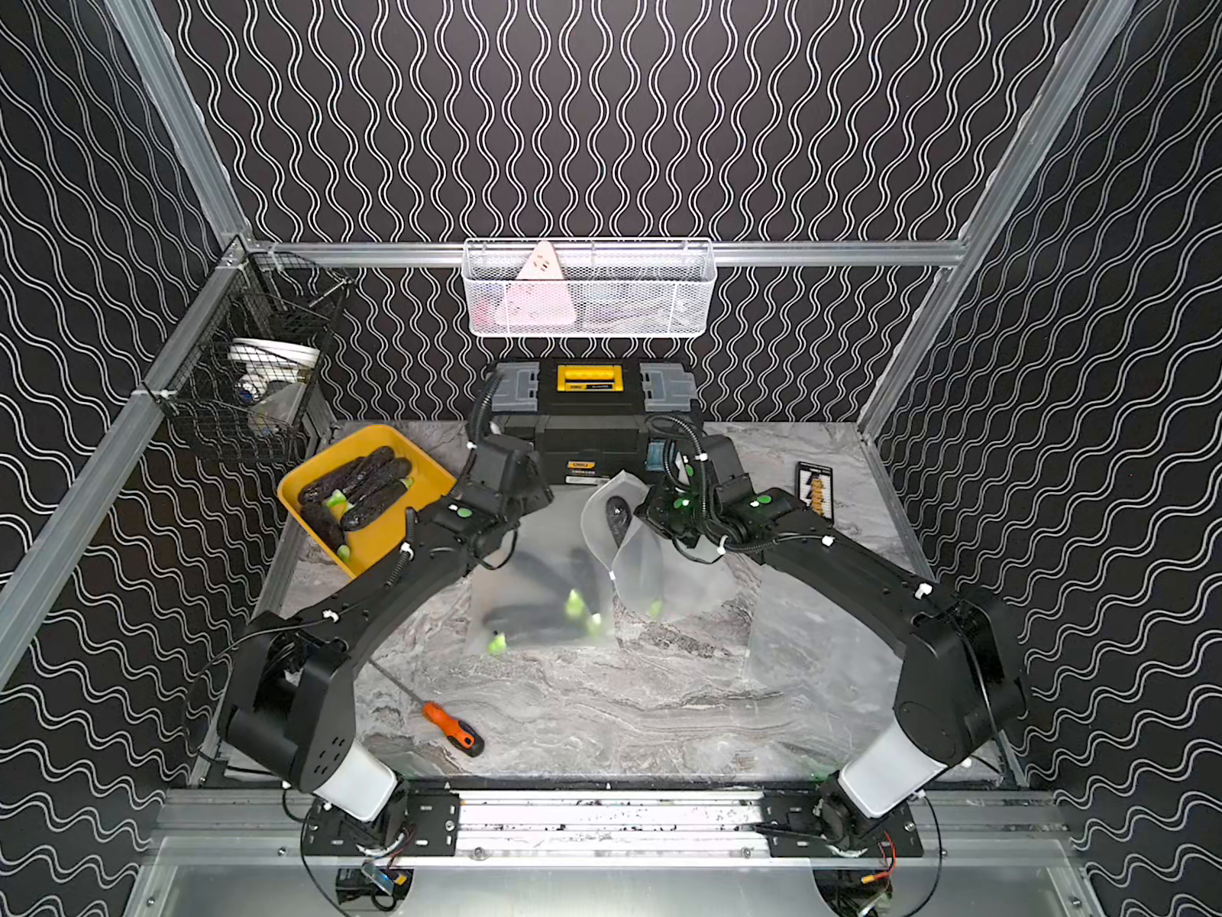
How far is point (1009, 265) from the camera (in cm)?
87.7
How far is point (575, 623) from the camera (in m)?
0.912
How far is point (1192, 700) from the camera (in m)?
0.590
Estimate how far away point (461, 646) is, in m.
0.909
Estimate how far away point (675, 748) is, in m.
0.827
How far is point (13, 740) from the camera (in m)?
0.563
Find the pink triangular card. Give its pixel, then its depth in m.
(540, 296), 0.883 m
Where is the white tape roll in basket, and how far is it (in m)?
(260, 360), 0.805 m
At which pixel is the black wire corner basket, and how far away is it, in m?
(246, 372), 0.885 m
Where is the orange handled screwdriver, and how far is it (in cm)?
(460, 733), 81.0 cm
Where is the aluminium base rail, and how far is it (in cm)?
(197, 827), 77.3 cm
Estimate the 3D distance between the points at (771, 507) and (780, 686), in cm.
39.0
